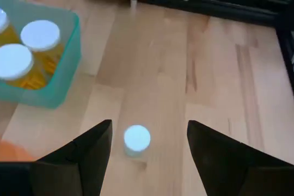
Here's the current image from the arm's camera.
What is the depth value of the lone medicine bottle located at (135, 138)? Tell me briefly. Approximately 7.0 inches.
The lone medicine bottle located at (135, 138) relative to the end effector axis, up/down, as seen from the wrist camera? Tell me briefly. Just 1.6 inches down.
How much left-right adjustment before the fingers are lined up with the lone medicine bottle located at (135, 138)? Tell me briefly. Estimate: 0.3 inches to the left.
